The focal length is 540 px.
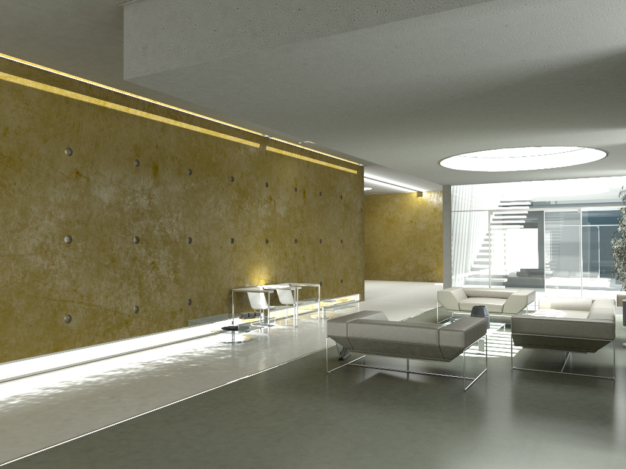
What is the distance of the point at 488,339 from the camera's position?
309 inches

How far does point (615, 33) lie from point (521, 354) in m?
4.45

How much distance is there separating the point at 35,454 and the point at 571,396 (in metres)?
4.39

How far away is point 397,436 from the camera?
3.91 meters

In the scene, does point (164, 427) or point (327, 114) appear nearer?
point (164, 427)

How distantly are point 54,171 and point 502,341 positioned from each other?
6.24m

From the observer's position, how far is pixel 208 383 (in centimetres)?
543

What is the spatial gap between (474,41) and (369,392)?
3189mm

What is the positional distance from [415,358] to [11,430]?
3.62 meters

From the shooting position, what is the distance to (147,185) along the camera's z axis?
23.6ft

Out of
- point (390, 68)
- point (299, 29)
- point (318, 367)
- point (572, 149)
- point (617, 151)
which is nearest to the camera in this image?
point (299, 29)

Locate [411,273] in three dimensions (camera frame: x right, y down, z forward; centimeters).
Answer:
(363, 143, 1992)

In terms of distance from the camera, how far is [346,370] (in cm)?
594

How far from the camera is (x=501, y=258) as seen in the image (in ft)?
37.7

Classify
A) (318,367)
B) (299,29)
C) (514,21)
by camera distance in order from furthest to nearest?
(318,367) → (299,29) → (514,21)

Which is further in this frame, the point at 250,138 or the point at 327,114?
the point at 250,138

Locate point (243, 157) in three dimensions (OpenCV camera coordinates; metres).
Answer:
(-1.16, -1.29, 9.06)

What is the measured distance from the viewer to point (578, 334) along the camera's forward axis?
18.7 ft

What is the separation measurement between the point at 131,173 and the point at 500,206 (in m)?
7.83

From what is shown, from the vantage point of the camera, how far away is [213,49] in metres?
3.86

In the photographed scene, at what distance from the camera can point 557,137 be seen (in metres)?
6.66

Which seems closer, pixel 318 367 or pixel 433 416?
pixel 433 416

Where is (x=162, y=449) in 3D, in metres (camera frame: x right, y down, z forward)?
(-1.02, 1.46, 3.67)
